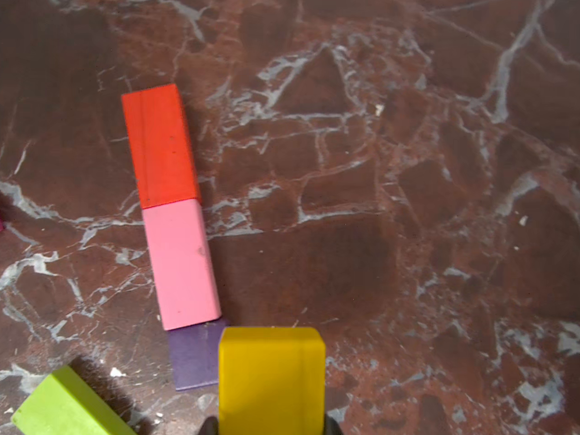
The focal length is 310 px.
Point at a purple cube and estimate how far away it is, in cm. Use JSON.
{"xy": [194, 341], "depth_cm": 15.8}
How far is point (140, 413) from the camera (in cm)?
17.0
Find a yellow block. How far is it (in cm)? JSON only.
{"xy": [273, 360], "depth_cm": 8.4}
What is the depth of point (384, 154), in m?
0.179
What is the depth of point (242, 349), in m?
0.083
